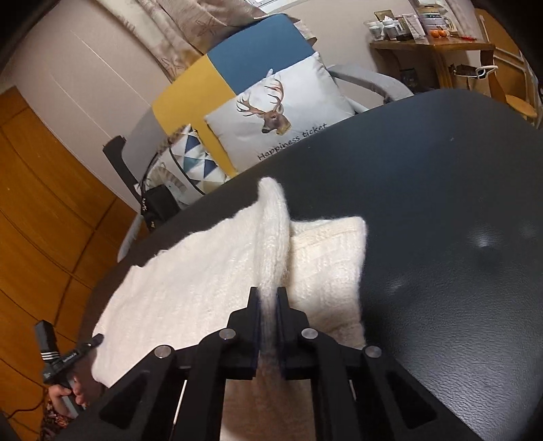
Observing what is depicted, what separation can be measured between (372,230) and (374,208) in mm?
26

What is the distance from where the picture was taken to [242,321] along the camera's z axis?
0.301 feet

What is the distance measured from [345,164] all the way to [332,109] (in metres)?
0.516

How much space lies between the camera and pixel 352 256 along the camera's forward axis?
0.485 ft

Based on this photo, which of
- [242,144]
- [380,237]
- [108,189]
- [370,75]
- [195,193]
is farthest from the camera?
[108,189]

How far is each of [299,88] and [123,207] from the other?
1543mm

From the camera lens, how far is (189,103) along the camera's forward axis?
72.9cm

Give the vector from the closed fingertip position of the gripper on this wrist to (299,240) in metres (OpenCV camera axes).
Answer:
(0.026, -0.034, 0.045)

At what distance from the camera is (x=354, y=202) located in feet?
0.649

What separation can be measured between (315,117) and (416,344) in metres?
0.709

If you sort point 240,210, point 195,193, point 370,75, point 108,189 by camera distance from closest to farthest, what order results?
point 240,210, point 370,75, point 195,193, point 108,189

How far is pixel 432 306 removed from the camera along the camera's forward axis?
10.3cm

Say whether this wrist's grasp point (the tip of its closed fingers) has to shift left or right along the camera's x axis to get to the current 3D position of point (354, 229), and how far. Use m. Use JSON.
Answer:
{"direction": "right", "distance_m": 0.070}

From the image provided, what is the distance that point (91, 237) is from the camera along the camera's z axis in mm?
1071

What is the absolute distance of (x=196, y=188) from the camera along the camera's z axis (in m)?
0.838

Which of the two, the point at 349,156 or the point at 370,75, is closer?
the point at 349,156

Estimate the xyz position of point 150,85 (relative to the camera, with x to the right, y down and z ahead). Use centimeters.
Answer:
(-66.1, -85.7, 81.0)

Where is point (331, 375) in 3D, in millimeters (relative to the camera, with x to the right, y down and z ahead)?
(21, 46, 56)

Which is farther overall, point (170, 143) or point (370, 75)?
point (170, 143)

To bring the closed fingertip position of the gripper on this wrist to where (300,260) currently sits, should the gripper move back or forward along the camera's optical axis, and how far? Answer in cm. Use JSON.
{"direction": "forward", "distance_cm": 3.3}

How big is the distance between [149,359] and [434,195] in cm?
23.1

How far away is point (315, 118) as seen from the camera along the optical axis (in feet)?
2.029

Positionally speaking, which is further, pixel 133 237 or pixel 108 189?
pixel 108 189

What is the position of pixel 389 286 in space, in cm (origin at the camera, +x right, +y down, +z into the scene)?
(9.0, 3.6, 13.3)

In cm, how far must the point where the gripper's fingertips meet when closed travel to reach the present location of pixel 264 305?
0.8

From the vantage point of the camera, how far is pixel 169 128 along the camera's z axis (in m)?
0.800

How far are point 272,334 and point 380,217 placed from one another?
0.452ft
